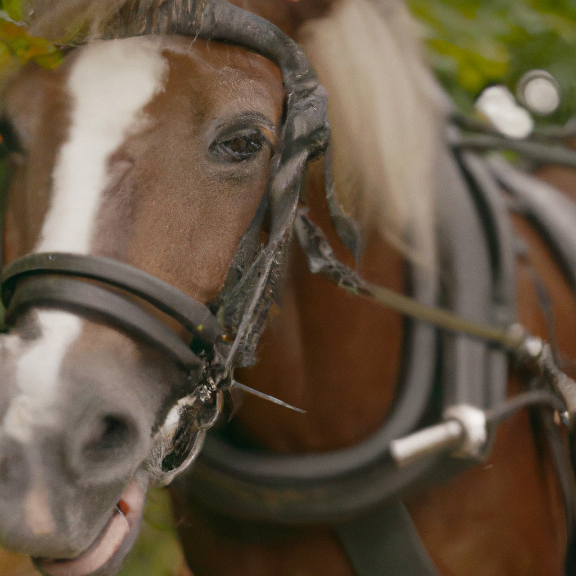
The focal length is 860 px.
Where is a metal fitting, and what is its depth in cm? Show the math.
Pixel: (469, 429)
Opposite edges: (462, 404), (477, 457)
Apparent size = sqrt((477 - 462)^2 + (457 - 404)^2) = 55 px
Actual size ≈ 5.7 cm
Distance from the camera = focal length * actual size / apparent size = 860 * 5.7 / 55 = 89.1 cm
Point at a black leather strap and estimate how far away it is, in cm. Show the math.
Pixel: (99, 312)
Opposite edges: (19, 284), (201, 362)
Apparent size = sqrt((201 - 19)^2 + (362 - 284)^2) = 198 px
Actual size ≈ 16.3 cm
Distance from the camera = focal length * actual size / apparent size = 860 * 16.3 / 198 = 70.8 cm
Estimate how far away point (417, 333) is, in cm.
93.0
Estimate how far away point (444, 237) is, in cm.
95.2
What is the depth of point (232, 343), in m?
0.803
